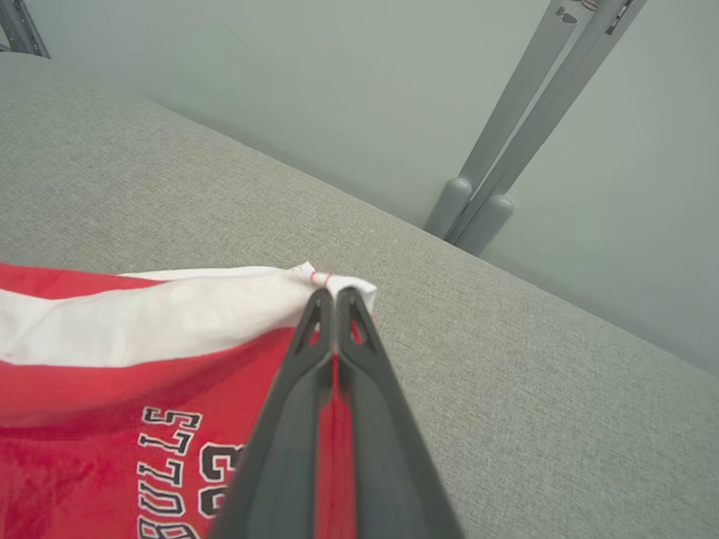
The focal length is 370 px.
[request] Which is farther away in this picture, point <81, 95> or point <583, 83>?
(a) point <81, 95>
(b) point <583, 83>
[reply] b
[request] How far away does point <192, 67> sit from the point where this was shot?
(a) 102.1 cm
(b) 63.2 cm
[reply] b
[request] Point <144, 221> to point <81, 95>, how far?
(a) 13.1 cm
(b) 8.4 cm
(c) 31.7 cm
(d) 20.3 cm
[reply] d
[request] Depth check: is point <253, 174> in front of point <144, 221> from the camera's point of view?
(a) Yes
(b) No
[reply] b
[request] What distance is point <589, 508> from the camera at?
(a) 22.9 cm
(b) 47.0 cm
[reply] a
